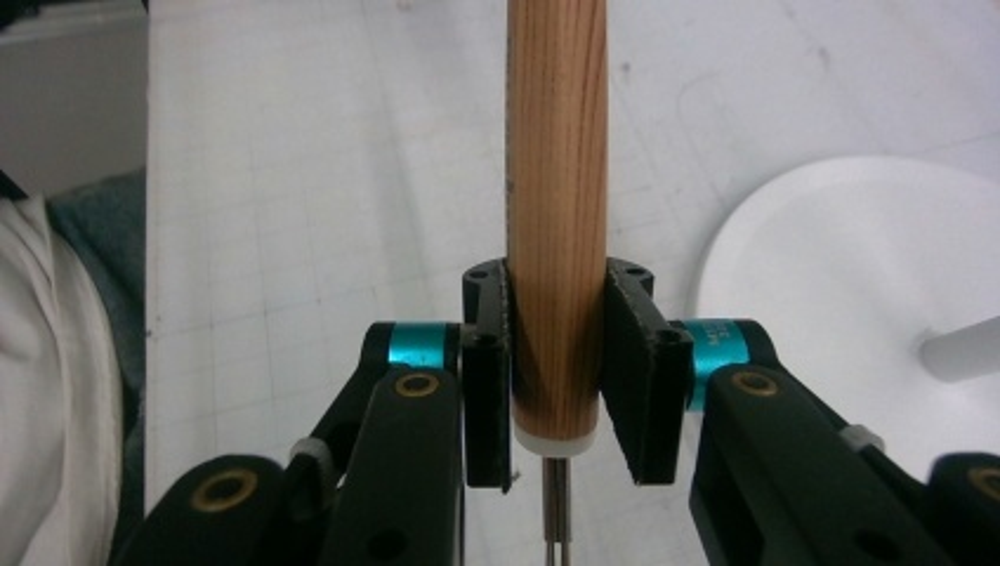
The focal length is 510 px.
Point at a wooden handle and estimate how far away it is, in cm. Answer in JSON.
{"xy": [557, 29], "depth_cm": 7.7}
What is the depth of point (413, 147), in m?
0.264
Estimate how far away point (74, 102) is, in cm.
108.9
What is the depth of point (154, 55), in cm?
28.6
